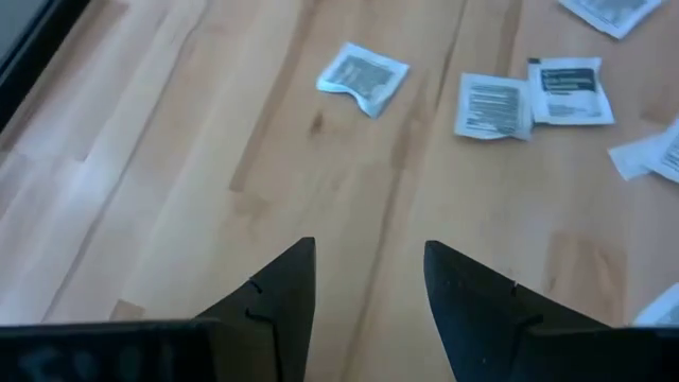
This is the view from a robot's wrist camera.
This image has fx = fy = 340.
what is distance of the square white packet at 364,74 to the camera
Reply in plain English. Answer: The square white packet at 364,74 has a depth from the camera of 10.6 inches.
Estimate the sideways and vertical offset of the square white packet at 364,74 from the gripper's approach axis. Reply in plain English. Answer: The sideways and vertical offset from the gripper's axis to the square white packet at 364,74 is 0.2 inches right and 2.0 inches up.
